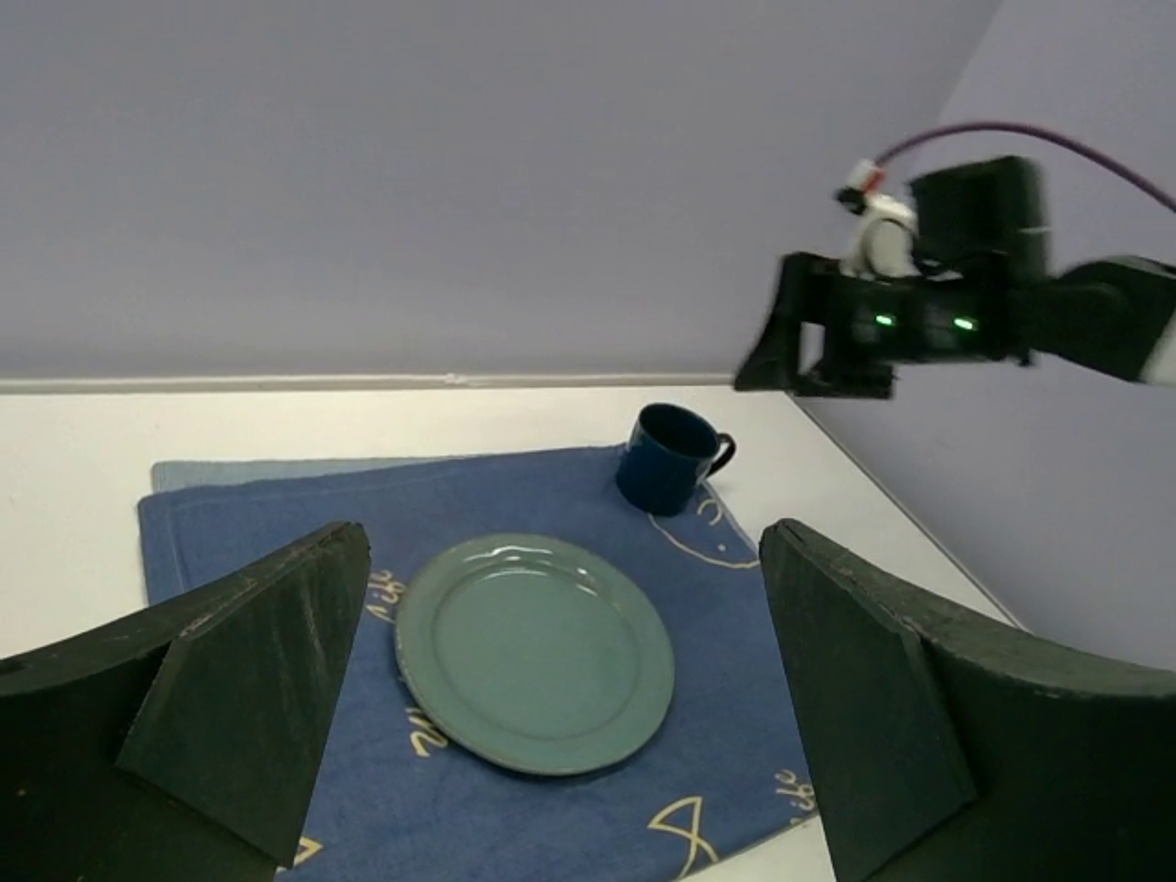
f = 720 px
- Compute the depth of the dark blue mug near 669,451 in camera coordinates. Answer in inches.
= 27
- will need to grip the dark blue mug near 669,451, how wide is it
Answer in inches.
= 3
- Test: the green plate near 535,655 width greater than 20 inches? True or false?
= false
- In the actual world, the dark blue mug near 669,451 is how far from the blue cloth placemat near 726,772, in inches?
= 11
